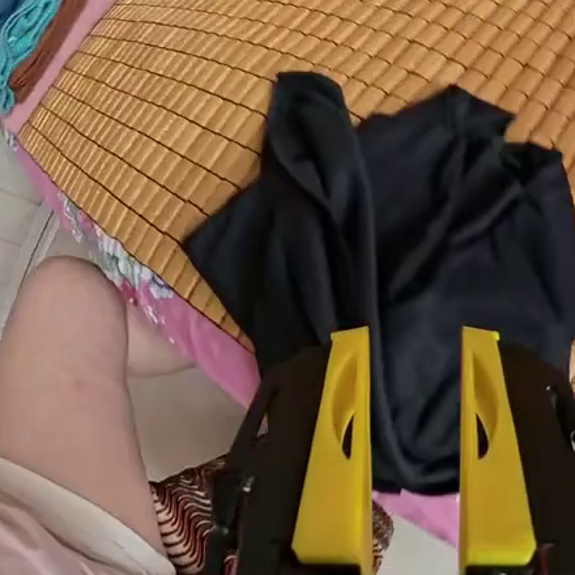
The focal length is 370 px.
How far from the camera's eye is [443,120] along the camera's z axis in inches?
11.39

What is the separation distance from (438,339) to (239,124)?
0.990 ft

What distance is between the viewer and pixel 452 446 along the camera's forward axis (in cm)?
22.6

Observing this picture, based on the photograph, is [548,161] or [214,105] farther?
[214,105]

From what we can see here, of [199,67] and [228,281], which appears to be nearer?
[228,281]

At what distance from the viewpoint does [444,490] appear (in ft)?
0.73

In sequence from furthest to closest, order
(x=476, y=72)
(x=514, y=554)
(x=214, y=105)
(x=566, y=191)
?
(x=214, y=105), (x=476, y=72), (x=566, y=191), (x=514, y=554)

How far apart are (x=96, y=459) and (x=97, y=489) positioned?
32mm

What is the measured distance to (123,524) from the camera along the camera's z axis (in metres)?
0.33

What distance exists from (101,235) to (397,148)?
36.2cm

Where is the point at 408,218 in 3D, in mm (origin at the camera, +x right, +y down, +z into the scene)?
(95, -57, 284)

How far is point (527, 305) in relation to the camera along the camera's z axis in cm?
23.0

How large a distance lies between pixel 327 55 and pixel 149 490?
0.53 meters

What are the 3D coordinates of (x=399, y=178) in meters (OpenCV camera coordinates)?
(0.089, -0.093, 0.293)

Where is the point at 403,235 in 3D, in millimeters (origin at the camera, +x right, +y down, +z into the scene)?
(89, -42, 279)

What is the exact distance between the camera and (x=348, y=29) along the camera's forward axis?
37.0cm

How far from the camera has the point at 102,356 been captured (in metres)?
0.43

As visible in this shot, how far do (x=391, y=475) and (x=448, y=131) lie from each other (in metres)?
0.29

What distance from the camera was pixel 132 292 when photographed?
1.420 ft

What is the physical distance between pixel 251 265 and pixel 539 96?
31.8cm

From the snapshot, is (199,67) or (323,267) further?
(199,67)

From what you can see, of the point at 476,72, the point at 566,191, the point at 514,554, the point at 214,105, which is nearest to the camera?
the point at 514,554

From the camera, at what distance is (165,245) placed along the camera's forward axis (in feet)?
1.28
